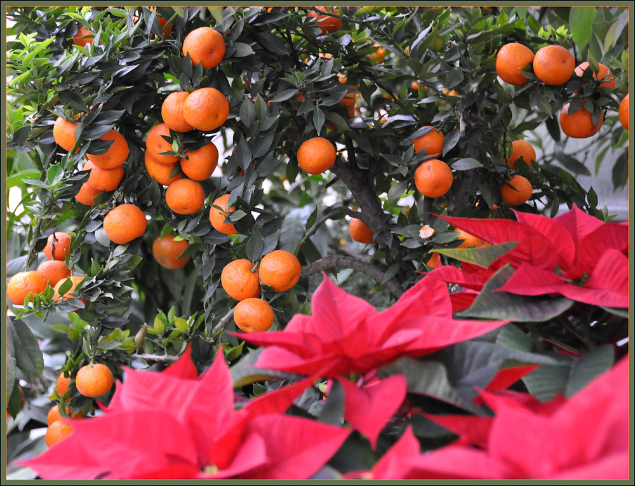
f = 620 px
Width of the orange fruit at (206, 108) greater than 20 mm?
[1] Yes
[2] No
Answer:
1
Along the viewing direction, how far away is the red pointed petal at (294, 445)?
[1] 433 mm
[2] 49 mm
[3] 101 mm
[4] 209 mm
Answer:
1
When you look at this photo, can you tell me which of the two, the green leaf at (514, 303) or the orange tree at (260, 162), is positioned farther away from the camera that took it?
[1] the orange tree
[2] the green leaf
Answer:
1
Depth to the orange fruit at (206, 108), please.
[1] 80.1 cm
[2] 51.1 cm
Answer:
1
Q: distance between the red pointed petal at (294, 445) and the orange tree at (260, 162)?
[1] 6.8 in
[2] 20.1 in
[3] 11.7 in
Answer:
2
